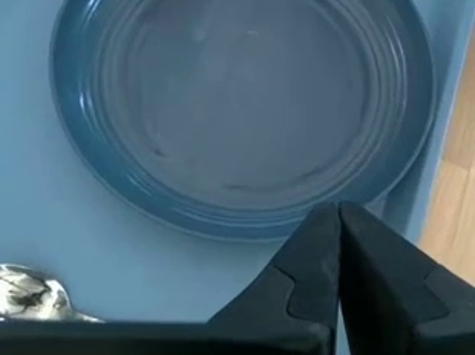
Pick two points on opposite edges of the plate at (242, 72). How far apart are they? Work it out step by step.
True size ~ 24.6 cm
Edge pixels: (71, 140), (410, 0)
Size in the image = sqrt((410 - 71)**2 + (140 - 0)**2) = 367 px
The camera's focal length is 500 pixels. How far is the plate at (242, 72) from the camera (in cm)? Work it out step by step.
Distance = focal length * true size / size in the image = 500 * 24.6 / 367 = 33.5 cm
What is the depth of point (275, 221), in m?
0.300
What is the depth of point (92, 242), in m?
0.289
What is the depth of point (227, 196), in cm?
30.5
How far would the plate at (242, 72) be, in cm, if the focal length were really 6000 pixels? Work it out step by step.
Distance = focal length * true size / size in the image = 6000 * 24.6 / 367 = 402.2 cm
